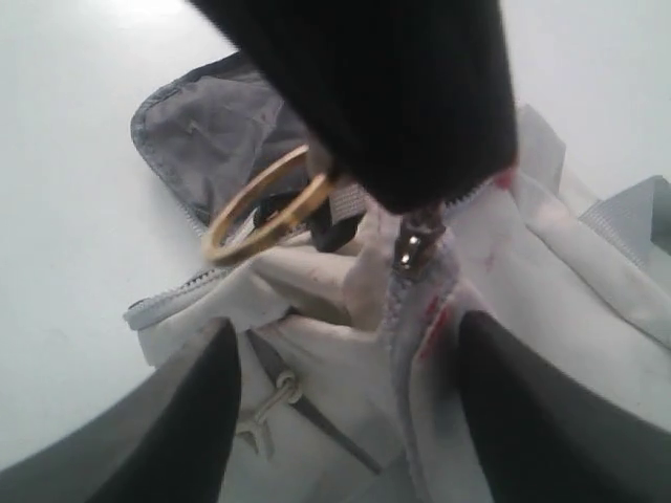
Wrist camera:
camera-to-point <125, 38> distance: 447 mm.
3D dist point <529, 93> to point <580, 161>: 75 mm.
point <580, 161> distance from lens: 419 mm.
nearer of point <501, 342> and point <565, 36>: Point <501, 342>.
point <185, 236> depth value: 367 mm.
point <529, 93> camera depth: 448 mm.
depth reading for point <51, 125>: 402 mm.
estimated 3D distance, point <501, 342> to point <185, 236>: 302 mm.
